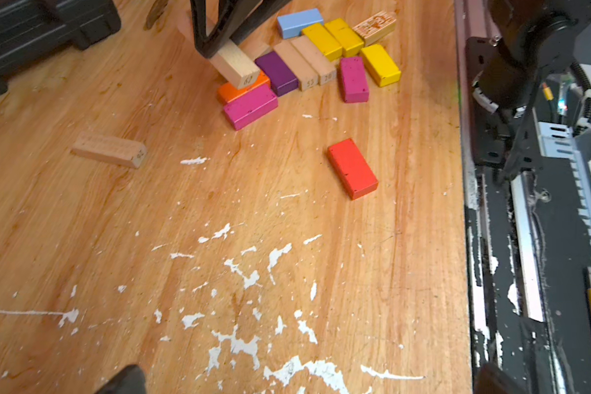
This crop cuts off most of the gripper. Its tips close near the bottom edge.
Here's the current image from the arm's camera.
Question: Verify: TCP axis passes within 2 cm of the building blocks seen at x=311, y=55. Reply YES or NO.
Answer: NO

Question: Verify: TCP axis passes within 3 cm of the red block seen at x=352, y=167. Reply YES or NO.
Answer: NO

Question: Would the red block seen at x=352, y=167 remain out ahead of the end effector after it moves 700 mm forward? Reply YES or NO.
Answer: NO

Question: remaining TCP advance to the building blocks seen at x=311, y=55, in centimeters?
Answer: about 40 cm

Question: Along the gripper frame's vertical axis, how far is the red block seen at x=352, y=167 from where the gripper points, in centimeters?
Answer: down 5 cm

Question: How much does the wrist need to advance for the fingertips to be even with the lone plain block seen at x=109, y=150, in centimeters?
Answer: about 28 cm

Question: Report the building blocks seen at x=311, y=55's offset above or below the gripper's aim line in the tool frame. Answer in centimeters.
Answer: up 4 cm

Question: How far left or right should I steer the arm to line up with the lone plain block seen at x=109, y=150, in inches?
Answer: left 9 in

